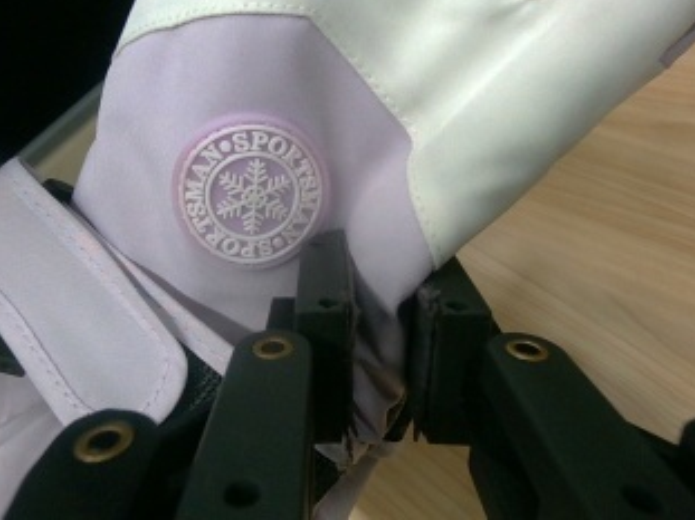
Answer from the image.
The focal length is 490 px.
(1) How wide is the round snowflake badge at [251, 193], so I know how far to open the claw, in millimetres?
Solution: 27 mm
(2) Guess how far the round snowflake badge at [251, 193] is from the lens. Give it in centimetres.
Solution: 9.4 cm
